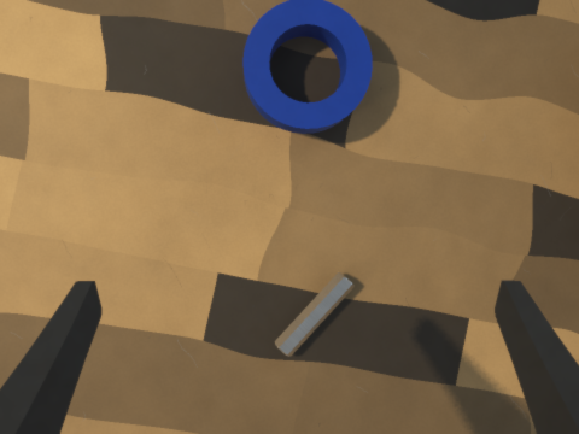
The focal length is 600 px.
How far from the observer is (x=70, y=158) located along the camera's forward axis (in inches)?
10.19

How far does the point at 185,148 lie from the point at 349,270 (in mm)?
90

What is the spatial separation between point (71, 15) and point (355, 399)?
209mm

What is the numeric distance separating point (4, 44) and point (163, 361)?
152mm

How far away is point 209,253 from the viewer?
26.4cm

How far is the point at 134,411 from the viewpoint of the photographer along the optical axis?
264 millimetres

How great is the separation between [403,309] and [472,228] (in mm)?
48

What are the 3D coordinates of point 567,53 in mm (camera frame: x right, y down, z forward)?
(127, -75, 270)

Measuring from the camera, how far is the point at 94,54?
25.8cm

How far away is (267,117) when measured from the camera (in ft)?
0.837

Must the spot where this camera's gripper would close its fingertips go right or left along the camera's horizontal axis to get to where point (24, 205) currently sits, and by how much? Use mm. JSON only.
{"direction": "left", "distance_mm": 116}

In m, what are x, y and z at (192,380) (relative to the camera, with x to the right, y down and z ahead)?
(-0.043, 0.072, 0.265)

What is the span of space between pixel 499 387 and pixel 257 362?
0.369ft

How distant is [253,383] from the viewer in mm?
267

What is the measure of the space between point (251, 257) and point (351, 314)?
0.052 meters

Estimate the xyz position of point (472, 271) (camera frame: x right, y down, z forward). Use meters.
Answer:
(0.084, 0.025, 0.271)

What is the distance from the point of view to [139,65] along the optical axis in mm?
259

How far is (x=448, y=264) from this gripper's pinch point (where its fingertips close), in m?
0.153

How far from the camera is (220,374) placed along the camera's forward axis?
0.872ft

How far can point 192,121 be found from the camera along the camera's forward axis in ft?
0.857
